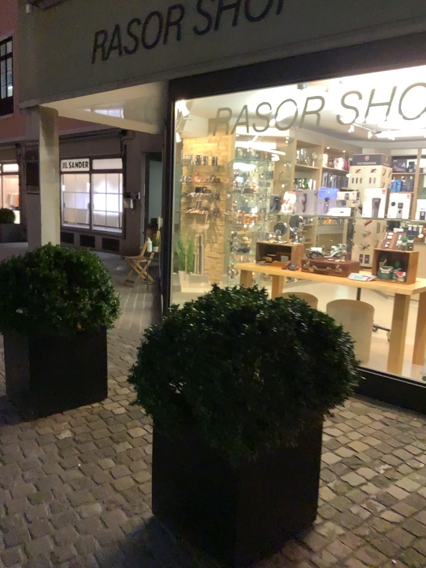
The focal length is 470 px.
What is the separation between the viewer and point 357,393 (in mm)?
3213

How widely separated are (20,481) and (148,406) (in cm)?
107

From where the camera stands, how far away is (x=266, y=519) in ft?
5.71

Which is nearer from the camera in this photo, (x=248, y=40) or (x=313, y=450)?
(x=313, y=450)

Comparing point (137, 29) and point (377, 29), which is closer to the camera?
point (377, 29)

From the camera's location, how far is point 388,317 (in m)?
3.83

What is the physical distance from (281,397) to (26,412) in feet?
6.60

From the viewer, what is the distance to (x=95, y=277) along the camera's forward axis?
2939 mm

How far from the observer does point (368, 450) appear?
2.55 metres

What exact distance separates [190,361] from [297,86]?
8.65 ft

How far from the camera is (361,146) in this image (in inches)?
181

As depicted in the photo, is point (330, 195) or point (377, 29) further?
point (330, 195)

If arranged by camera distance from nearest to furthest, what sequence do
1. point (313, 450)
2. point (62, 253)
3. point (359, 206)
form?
point (313, 450), point (62, 253), point (359, 206)

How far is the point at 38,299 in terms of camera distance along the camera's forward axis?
8.97 feet

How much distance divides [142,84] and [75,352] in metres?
2.81

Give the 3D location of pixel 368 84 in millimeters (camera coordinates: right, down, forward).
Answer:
(1055, -1307, 3182)

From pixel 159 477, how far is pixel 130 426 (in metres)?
0.81

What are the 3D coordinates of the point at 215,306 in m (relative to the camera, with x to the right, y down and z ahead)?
(0.01, 0.11, 1.75)

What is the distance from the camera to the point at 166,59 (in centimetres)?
424

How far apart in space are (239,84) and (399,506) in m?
3.12

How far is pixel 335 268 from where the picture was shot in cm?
420

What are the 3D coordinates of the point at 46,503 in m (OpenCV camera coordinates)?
(-0.72, 0.98, 2.05)

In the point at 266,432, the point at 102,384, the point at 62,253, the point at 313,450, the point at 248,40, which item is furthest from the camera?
the point at 248,40
